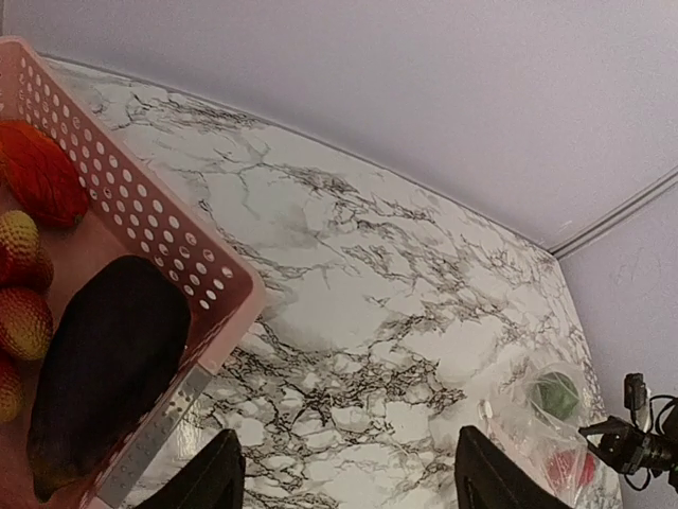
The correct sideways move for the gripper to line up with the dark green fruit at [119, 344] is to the left.
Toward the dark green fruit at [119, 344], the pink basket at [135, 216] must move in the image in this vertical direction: down.
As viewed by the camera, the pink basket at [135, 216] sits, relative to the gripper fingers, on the left.
